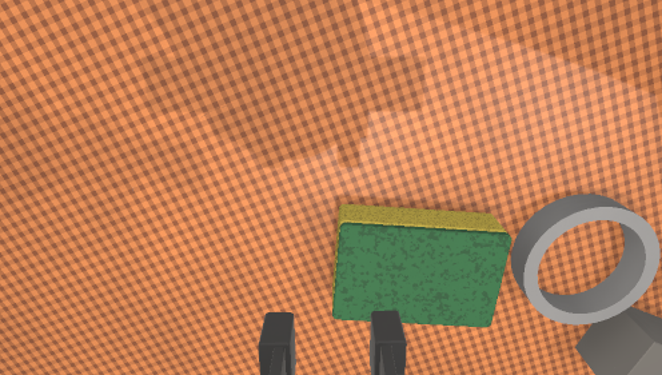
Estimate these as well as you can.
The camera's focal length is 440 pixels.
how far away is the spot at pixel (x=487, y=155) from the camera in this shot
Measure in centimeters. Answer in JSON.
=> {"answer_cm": 30.2}
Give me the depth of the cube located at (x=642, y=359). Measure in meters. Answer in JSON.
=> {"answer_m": 0.300}
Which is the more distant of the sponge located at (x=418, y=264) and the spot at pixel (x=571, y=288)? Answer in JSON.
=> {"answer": "spot at pixel (x=571, y=288)"}
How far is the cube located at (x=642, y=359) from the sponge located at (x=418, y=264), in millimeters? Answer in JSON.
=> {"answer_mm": 173}
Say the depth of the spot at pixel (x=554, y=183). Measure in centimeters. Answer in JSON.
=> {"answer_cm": 30.9}
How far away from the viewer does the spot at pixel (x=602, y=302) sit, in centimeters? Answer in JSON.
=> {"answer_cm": 32.4}
